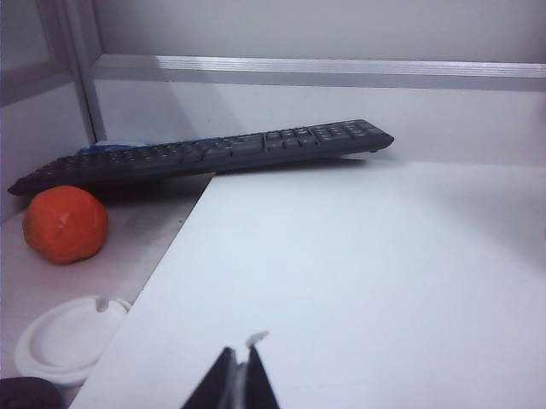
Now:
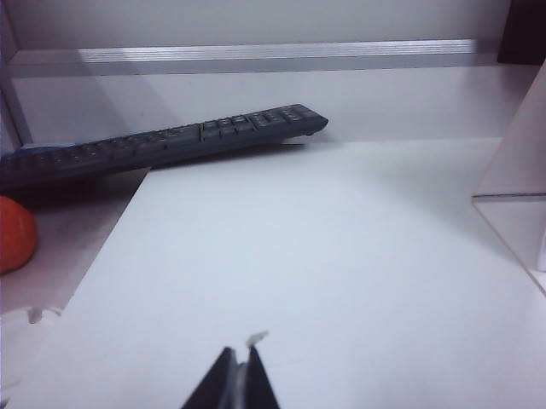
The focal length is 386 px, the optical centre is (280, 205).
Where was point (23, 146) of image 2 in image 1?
[98, 143]
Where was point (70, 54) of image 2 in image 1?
[148, 60]
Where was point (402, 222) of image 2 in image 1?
[469, 251]
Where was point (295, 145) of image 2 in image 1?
[357, 160]
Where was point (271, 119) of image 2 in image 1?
[335, 134]
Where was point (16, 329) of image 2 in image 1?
[85, 316]
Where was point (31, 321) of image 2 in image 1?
[98, 309]
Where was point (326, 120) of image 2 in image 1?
[391, 138]
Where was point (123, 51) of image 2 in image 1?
[197, 60]
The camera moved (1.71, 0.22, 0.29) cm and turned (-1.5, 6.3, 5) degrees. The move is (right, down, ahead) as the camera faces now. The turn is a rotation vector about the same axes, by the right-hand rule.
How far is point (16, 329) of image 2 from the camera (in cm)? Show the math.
Same point in image 1: (85, 316)
Lens distortion: small
With the camera's turn undone = (85, 316) rotated by (1.5, -6.3, -5) degrees = (41, 331)
Parallax in x = 41 - 16 = 25 px
Pixels from centre = 41 - 280 = -239 px
Depth = (focal length · move right - pixels from centre · move ahead) / parallax = (386 · 1.71 - (-239) · 0.29) / 25 = (660.06 - (-69.31)) / 25 = 729.37 / 25 = 29.2 cm
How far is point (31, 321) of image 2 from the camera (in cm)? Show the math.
Same point in image 1: (98, 309)
Lens distortion: small
With the camera's turn undone = (98, 309) rotated by (1.5, -6.3, -5) degrees = (55, 322)
Parallax in x = 55 - 31 = 24 px
Pixels from centre = 55 - 280 = -225 px
Depth = (focal length · move right - pixels from centre · move ahead) / parallax = (386 · 1.71 - (-225) · 0.29) / 24 = (660.06 - (-65.25)) / 24 = 725.31 / 24 = 30.2 cm
